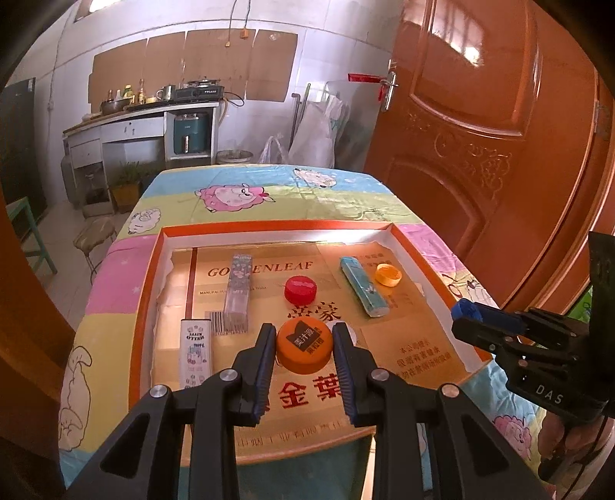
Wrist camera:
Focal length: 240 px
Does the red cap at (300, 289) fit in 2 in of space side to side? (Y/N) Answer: Y
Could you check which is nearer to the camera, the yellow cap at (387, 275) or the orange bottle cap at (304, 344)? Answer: the orange bottle cap
